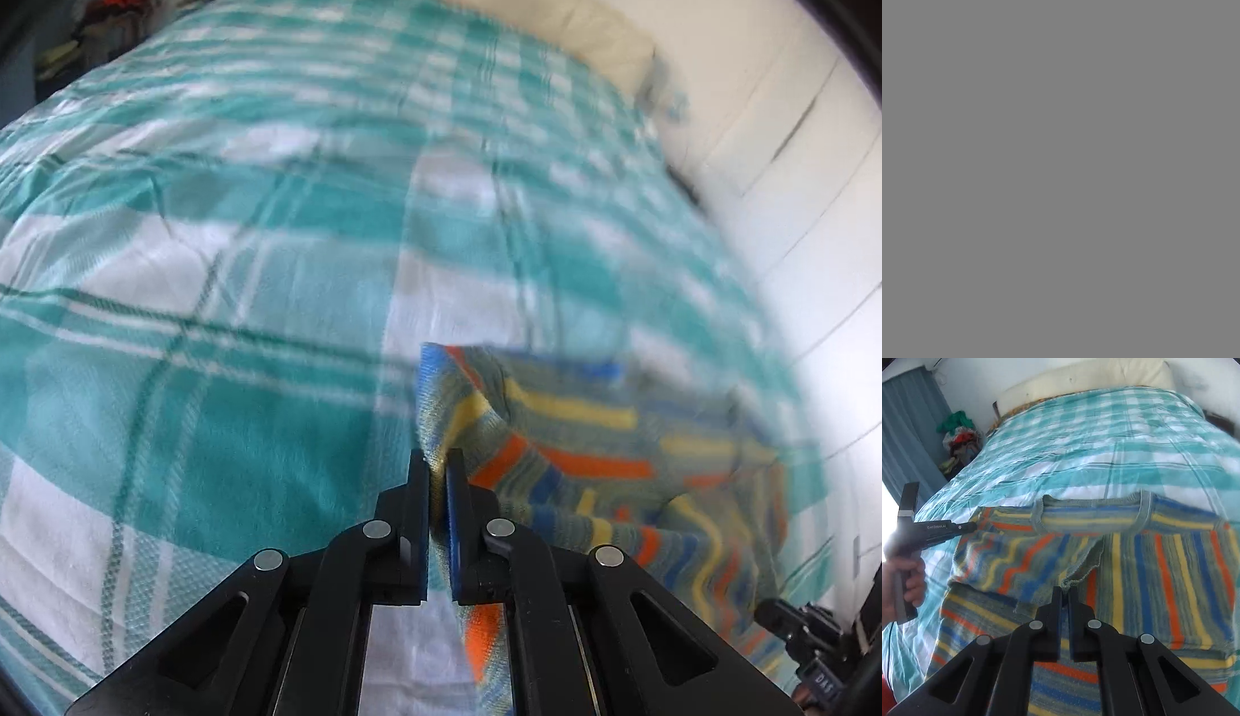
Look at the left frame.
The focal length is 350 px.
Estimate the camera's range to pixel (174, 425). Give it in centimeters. 10.1 centimeters
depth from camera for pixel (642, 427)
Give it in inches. 7.1 inches
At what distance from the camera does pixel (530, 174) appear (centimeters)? 35.4 centimeters
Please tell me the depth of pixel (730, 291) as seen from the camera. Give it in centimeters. 46.5 centimeters
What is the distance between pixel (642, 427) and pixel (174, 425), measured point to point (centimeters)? 23.2 centimeters
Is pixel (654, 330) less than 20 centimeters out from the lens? nope
